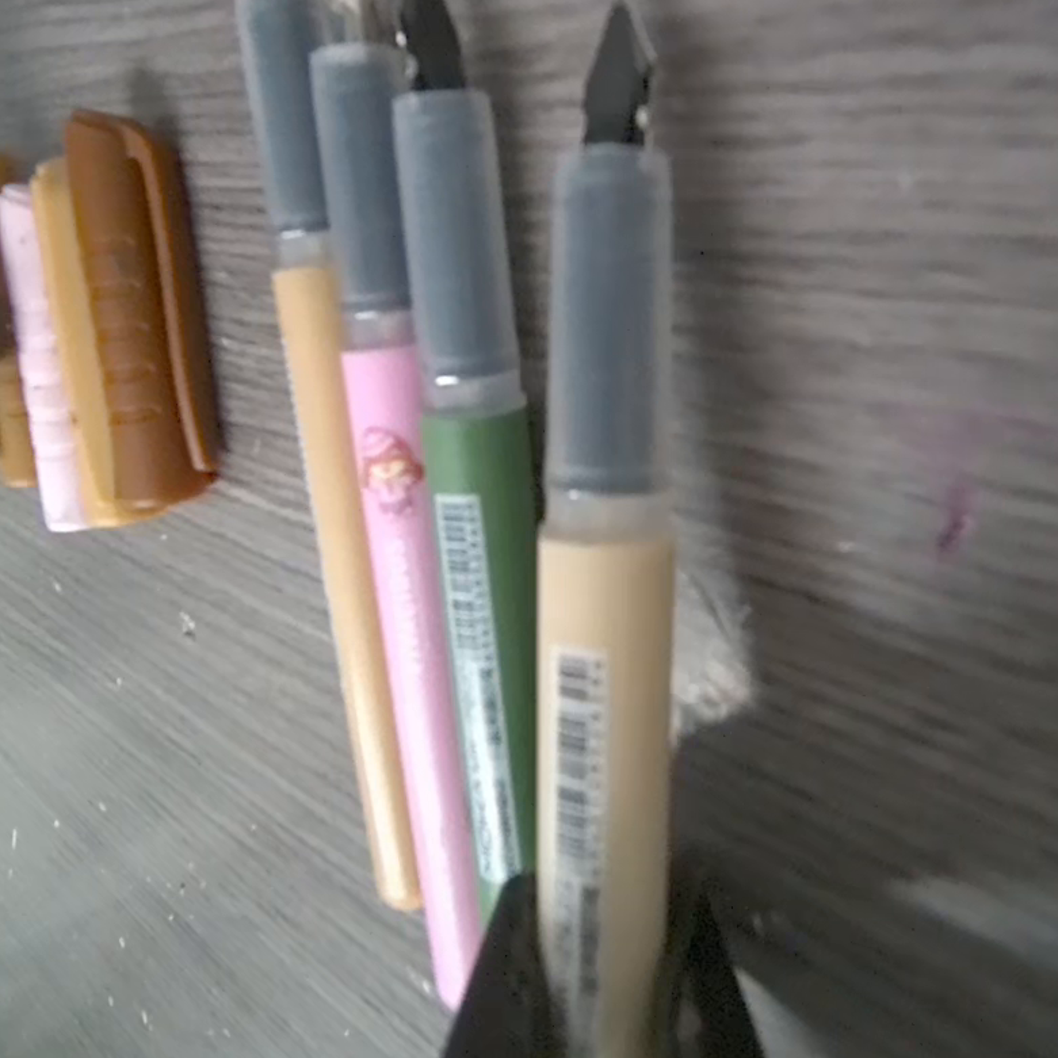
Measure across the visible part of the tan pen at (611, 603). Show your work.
Actual span ≈ 1.2 cm
Opposite edges: (539, 603), (672, 603)
Span in pixels = 672 - 539 = 133 px
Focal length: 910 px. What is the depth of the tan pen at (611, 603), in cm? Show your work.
Distance from the camera = focal length × actual span / span in pixels = 910 × 1.2 / 133 = 8.2 cm
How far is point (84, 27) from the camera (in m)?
0.151
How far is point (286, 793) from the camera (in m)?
0.151
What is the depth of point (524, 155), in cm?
9.6
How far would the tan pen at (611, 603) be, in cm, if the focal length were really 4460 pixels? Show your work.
Distance from the camera = focal length × actual span / span in pixels = 4460 × 1.2 / 133 = 40.2 cm
